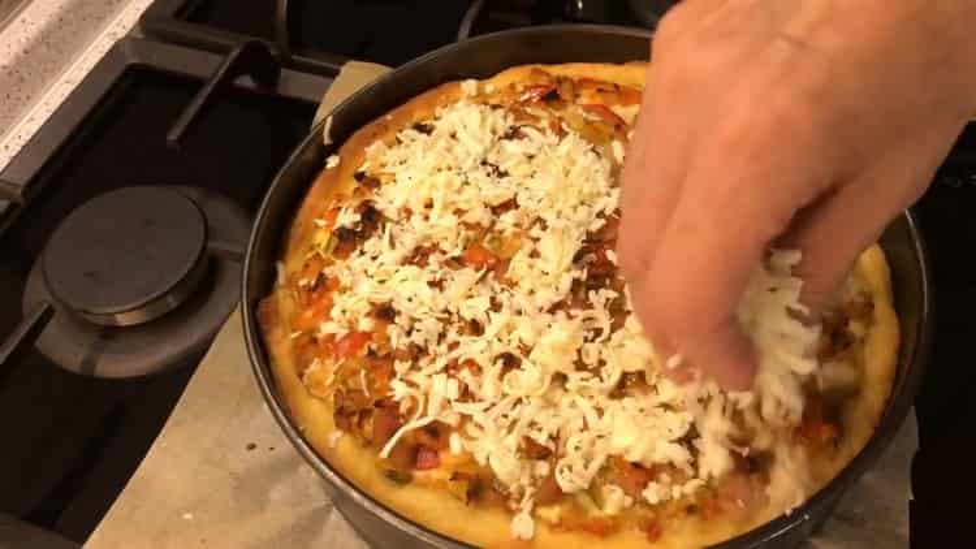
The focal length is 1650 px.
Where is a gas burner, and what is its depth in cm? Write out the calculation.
Pixel: (137, 279)
Endpoints: (35, 344), (244, 214)
Apparent size = √((244 − 35)² + (344 − 214)²) = 246 px
Actual size ≈ 10.8 cm
Depth = focal length × actual size ÷ apparent size = 1650 × 10.8 ÷ 246 = 72.4 cm
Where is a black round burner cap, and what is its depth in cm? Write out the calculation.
Pixel: (126, 255)
Endpoints: (47, 285), (206, 224)
Apparent size = √((206 − 47)² + (285 − 224)²) = 170 px
Actual size ≈ 7.5 cm
Depth = focal length × actual size ÷ apparent size = 1650 × 7.5 ÷ 170 = 72.8 cm
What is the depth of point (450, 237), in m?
0.65
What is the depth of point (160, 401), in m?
0.71
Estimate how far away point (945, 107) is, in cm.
47.9
